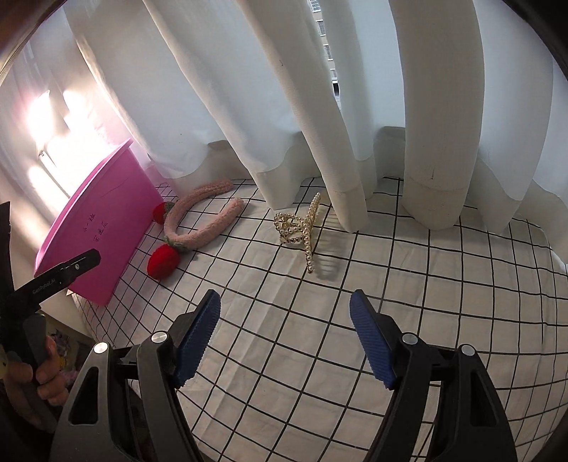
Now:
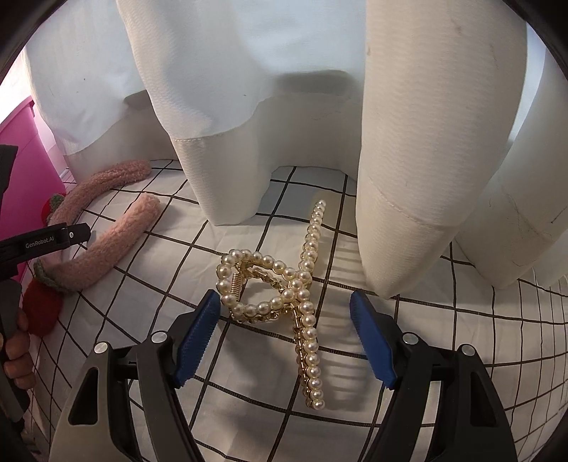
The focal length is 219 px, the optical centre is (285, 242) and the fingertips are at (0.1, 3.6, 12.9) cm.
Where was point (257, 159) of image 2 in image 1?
[290, 177]
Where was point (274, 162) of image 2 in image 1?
[301, 177]
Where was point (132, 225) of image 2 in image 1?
[230, 213]
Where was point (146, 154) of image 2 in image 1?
[227, 175]
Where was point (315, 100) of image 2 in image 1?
[314, 143]
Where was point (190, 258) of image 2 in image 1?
[262, 225]
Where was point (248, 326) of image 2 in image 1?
[287, 247]
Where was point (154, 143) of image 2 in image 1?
[231, 169]
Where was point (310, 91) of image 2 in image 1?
[308, 141]
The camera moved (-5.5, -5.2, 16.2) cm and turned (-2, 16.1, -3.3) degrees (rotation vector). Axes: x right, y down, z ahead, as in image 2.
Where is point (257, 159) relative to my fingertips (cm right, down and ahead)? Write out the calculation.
Match in image 1: (290, 177)
Lens distortion: too large to triangulate
Depth by eye ≈ 13.7 cm
Right of the camera ≈ -1.8 cm
Down from the camera ≈ -5.5 cm
Offset = (right, down, depth) - fingertips = (-1.8, -5.5, 13.7) - (0.1, 3.6, 12.9) = (-1.9, -9.1, 0.8) cm
Would the fingertips close on that exact spot? no
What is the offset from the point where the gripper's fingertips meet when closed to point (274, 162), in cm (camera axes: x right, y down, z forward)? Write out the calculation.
Match in image 1: (301, 177)
Lens distortion: small
Corrected for the turn = (301, 177) rotated by (2, -16.1, 3.3) degrees = (243, 167)
Parallax in x = 243 - 274 = -31 px
Pixels from centre = 243 - 285 = -42 px
Depth = (focal length · move right - pixels from centre · move ahead) / parallax = (219 · (-5.5) - (-42) · 16.2) / (-31) = (-1204.5 - (-680.4)) / (-31) = -524.1 / (-31) = 16.9 cm
Right of the camera ≈ -0.9 cm
Down from the camera ≈ -6.4 cm
Offset = (right, down, depth) - fingertips = (-0.9, -6.4, 16.9) - (0.1, 3.6, 12.9) = (-1.0, -10.0, 4.0) cm
Would the fingertips close on that exact spot? no
